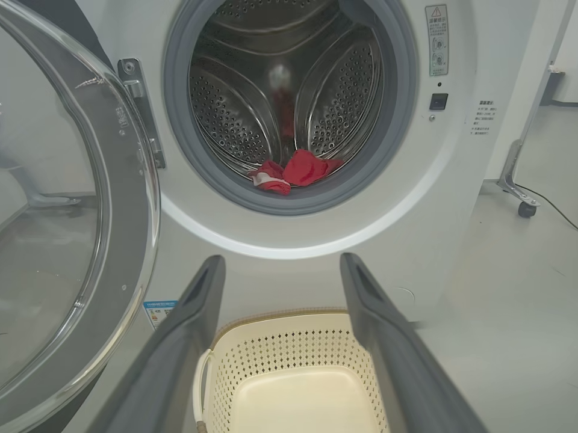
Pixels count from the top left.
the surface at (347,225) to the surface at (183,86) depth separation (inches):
5
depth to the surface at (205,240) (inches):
17
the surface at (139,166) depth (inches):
10
